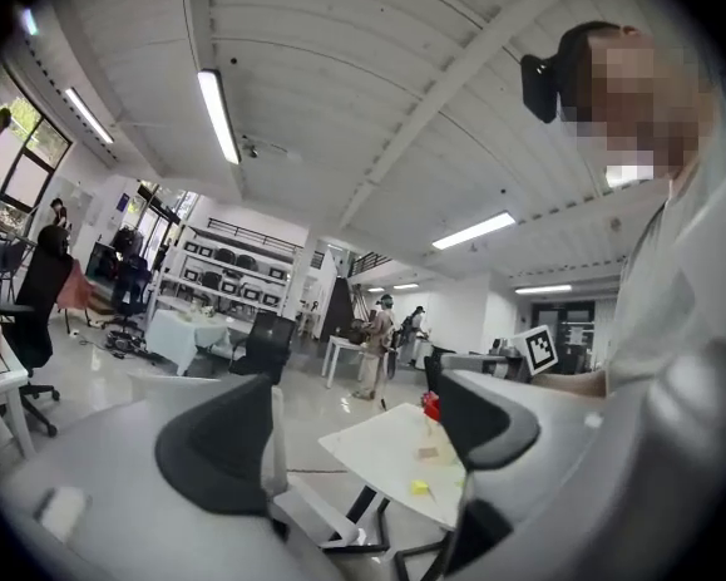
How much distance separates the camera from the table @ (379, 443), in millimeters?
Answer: 597 millimeters.
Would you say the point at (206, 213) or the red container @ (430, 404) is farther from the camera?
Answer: The point at (206, 213).
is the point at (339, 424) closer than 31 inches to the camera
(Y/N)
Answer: N.
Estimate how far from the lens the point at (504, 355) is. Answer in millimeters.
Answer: 257 millimeters.
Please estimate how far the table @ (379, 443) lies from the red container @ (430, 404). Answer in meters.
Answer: 0.242 meters.
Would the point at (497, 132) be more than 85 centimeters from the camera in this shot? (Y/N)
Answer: Y.
